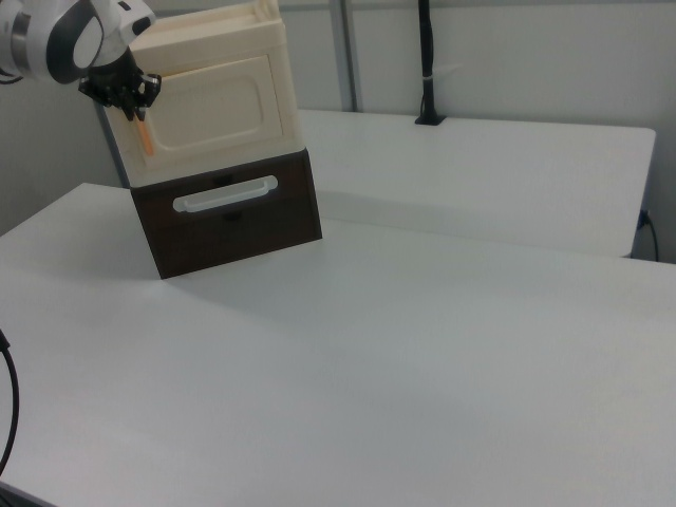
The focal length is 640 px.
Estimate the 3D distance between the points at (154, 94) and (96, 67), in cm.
11.3
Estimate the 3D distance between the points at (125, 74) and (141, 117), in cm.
13.5
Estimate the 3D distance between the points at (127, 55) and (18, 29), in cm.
19.9
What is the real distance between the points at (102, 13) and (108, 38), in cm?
4.0
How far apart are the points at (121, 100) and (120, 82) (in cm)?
8.5
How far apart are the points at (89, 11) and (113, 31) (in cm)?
8.3
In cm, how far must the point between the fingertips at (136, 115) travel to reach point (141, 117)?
1.9
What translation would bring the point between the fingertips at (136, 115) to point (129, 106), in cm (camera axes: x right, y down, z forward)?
-0.6, -1.2, -2.1
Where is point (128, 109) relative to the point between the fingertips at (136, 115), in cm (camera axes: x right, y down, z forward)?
-0.6, -0.5, -2.7
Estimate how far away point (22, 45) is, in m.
0.781
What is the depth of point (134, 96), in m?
1.046
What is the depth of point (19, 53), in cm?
78.7
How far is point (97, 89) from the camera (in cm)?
104.9
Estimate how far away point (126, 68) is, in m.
0.971
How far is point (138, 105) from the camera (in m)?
1.070
